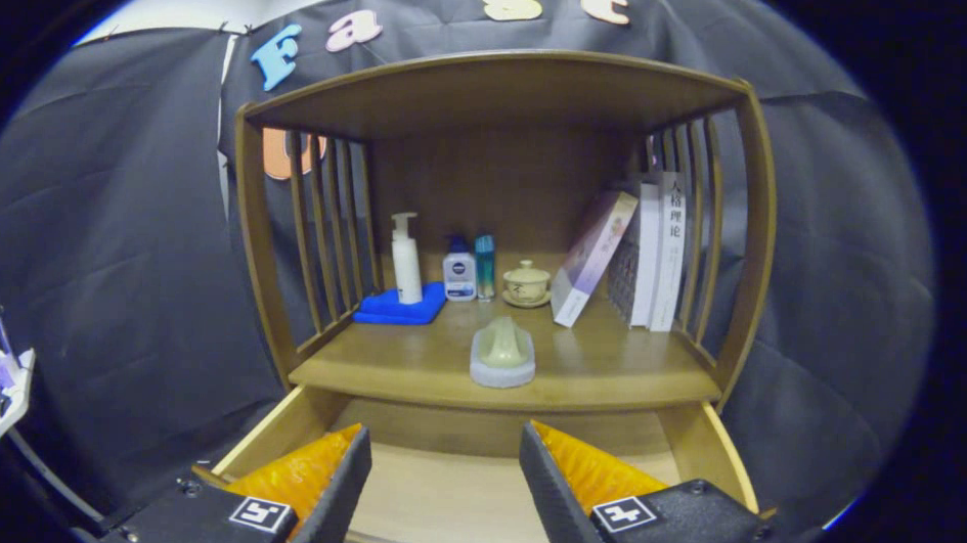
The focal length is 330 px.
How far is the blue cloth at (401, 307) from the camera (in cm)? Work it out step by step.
Actual size ≈ 16.4 cm
Opposite edges: (354, 317), (445, 299)
Size in the image = √((445 - 354)² + (317 - 299)²) = 93 px
Distance from the camera = focal length · actual size / size in the image = 330 · 16.4 / 93 = 58.2 cm
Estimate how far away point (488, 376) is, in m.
0.339
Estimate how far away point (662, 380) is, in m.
0.308
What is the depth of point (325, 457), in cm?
10.7
